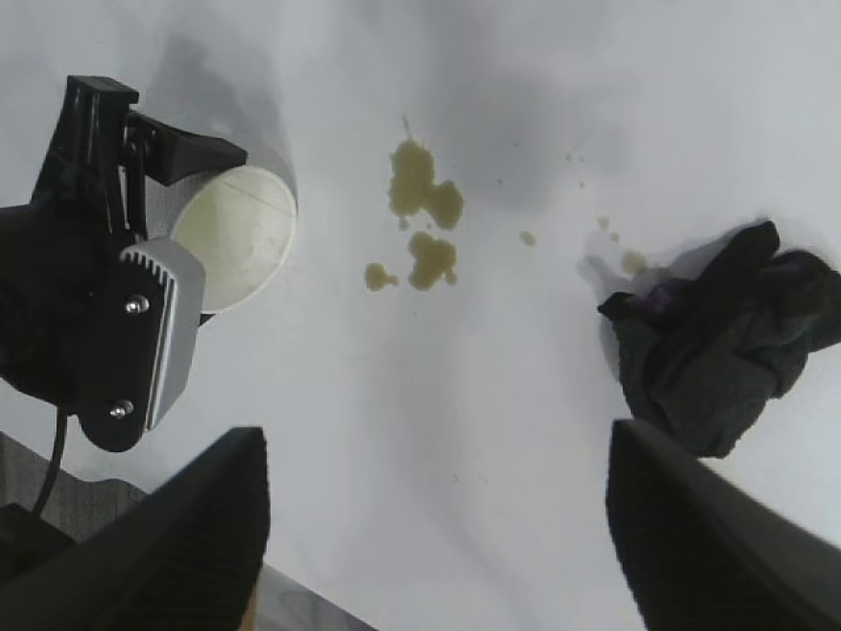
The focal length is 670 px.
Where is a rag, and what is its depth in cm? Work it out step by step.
Location: (723, 342)
Edge pixels: (632, 412), (793, 250)
Span in the image = √((793 − 632)² + (412 − 250)²) = 228 px
True span ≈ 9.3 cm
Depth = focal length × true span ÷ span in the image = 670 × 9.3 ÷ 228 = 27.3 cm
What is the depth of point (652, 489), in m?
0.101
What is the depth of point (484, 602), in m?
0.377
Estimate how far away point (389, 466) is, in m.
0.390
